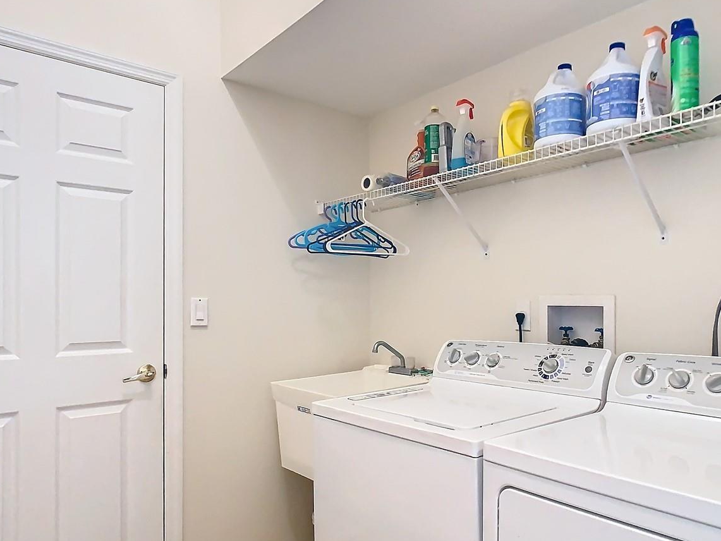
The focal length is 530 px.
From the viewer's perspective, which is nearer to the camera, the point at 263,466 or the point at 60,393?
the point at 60,393

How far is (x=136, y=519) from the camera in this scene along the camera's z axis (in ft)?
6.45

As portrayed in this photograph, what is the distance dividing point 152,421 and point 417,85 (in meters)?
1.71

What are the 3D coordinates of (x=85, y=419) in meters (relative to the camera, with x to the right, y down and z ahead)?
(-0.95, 0.52, 1.90)

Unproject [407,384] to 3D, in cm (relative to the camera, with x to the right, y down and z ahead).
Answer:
(18, 43, 193)

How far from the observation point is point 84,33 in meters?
1.97

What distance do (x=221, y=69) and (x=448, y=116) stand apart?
934mm

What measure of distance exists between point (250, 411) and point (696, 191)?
1.81m

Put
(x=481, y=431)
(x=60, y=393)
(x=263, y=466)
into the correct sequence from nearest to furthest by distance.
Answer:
1. (x=481, y=431)
2. (x=60, y=393)
3. (x=263, y=466)

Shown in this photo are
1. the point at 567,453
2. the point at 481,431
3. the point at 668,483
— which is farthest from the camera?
the point at 481,431

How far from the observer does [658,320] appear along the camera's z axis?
1.47 metres

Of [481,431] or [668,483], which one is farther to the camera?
[481,431]

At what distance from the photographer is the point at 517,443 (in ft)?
3.37

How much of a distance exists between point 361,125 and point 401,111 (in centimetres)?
27

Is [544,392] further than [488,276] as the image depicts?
No

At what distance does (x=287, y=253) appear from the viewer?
2384 mm

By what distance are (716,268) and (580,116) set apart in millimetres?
558

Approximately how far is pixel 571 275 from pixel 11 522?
1990 millimetres

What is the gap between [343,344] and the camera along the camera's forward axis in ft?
8.30

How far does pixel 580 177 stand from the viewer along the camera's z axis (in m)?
1.71

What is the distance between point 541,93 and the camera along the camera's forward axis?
1499 mm

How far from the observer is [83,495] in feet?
6.15

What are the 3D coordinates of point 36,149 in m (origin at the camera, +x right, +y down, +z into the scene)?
(-1.04, -0.39, 1.86)
